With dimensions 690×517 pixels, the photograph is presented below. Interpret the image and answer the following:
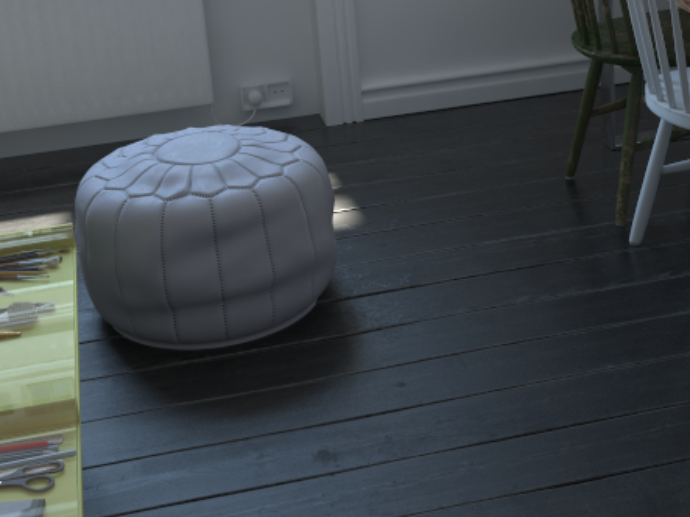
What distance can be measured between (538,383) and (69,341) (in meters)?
7.95

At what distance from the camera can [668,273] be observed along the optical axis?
3.28 meters

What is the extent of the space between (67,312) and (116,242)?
7.62 meters

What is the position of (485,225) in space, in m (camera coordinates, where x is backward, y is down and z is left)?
(-3.63, -0.09, -0.37)

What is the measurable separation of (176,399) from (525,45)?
6.72ft

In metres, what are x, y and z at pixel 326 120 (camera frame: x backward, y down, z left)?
(-4.43, -0.45, 0.06)

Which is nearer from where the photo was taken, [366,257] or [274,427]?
[274,427]

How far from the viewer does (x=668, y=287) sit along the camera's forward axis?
10.6 feet

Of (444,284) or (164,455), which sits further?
(444,284)

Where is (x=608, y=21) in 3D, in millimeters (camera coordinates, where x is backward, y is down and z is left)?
(-3381, -593, -662)

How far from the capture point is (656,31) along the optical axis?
2943mm

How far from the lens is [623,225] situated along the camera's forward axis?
3.55 metres

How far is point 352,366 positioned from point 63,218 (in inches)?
49.2

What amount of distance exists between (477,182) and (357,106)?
0.69 meters

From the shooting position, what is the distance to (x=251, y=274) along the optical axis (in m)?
3.05

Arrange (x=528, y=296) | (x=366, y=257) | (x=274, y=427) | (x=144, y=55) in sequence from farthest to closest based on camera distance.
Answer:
(x=144, y=55) → (x=366, y=257) → (x=528, y=296) → (x=274, y=427)

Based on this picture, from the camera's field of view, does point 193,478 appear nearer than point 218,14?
Yes

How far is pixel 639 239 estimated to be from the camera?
3.42 metres

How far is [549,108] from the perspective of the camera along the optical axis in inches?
174

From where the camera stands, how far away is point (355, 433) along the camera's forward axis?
9.12 feet

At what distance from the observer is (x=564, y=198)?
3742 mm

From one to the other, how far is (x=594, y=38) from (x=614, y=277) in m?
0.63

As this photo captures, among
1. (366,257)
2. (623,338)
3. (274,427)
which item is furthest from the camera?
(366,257)
